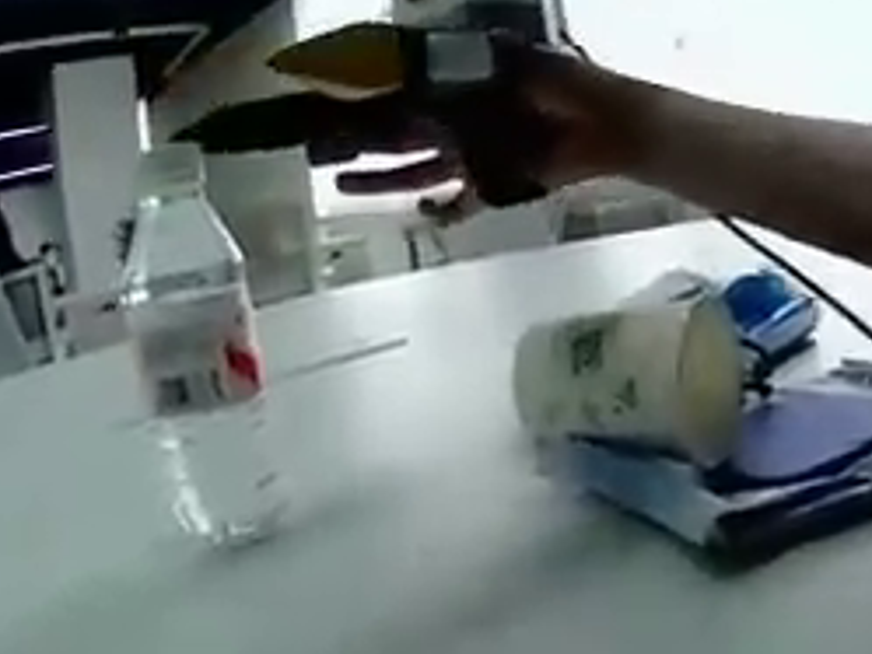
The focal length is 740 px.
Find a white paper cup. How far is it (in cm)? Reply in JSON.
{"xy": [642, 372], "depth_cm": 28.5}
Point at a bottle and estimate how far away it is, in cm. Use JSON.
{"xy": [190, 320], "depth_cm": 28.2}
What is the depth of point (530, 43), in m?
0.345
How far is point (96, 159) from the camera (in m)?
4.990
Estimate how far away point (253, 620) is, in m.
0.249
